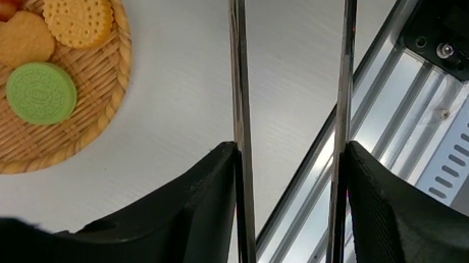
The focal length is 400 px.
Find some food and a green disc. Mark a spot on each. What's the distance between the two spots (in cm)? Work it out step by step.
Food: pixel (21, 41), depth ≈ 27.1 cm
Green disc: pixel (42, 94), depth ≈ 27.1 cm
Difference across the image ≈ 3.9 cm
Depth difference = 27.1 - 27.1 = 0.0 cm
Straight-line distance = √(difference across the image² + depth difference²) = √(3.9² + 0.0²) = 3.9 cm
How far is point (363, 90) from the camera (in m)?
0.325
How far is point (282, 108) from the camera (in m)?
0.318
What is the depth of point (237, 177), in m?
0.145
